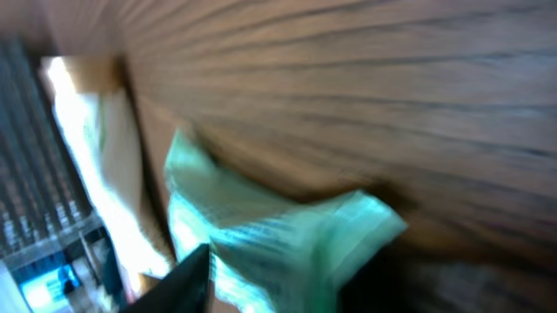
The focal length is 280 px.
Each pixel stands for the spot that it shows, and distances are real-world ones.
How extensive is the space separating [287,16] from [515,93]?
0.06m

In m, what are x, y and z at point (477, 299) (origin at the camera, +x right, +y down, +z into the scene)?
(0.047, 0.034, 0.066)

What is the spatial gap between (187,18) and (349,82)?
0.09 meters

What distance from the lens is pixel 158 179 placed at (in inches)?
8.93

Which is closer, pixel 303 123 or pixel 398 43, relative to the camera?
pixel 398 43

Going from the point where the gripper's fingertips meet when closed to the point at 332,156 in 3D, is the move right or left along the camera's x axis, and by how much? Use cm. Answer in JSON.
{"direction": "right", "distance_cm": 1.7}

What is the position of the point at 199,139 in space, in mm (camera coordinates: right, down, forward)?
(-41, -8, 151)

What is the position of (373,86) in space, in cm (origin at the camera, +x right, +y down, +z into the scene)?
(2.4, -1.7, 7.0)

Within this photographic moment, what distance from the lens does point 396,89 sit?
0.217 ft

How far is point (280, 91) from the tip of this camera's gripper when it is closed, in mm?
56

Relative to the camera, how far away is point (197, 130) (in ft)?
0.49

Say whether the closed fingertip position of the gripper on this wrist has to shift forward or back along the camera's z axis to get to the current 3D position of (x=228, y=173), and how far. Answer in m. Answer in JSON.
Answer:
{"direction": "forward", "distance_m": 0.041}

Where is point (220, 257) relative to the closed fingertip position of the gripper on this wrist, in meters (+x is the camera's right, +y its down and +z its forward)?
(-0.019, 0.001, 0.002)

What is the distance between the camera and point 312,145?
0.299 ft

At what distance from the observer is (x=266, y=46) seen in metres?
0.09

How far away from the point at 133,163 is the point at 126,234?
62mm

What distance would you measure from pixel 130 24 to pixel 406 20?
177mm

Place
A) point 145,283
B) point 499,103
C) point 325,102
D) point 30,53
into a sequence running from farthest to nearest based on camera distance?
point 30,53, point 145,283, point 325,102, point 499,103

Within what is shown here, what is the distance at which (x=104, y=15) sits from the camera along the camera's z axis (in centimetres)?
21.4

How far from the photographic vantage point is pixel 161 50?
0.16m

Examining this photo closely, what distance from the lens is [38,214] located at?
1.589ft

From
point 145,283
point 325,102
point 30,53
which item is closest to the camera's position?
point 325,102

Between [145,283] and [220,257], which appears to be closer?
[220,257]

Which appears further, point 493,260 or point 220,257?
point 220,257

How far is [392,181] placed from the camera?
73mm

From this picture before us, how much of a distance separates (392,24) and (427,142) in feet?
0.09

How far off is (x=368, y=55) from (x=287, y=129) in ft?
0.12
